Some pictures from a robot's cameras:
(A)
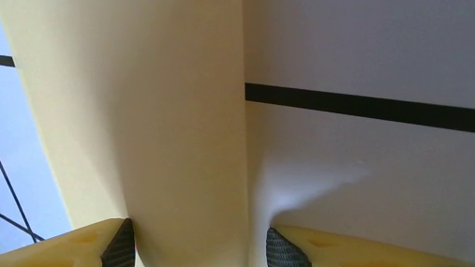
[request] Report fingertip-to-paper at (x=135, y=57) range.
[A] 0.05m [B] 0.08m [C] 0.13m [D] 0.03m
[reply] [A]
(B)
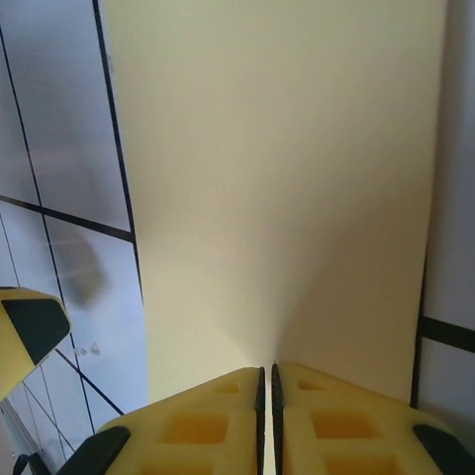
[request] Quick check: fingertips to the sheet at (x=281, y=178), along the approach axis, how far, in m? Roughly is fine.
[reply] 0.01m
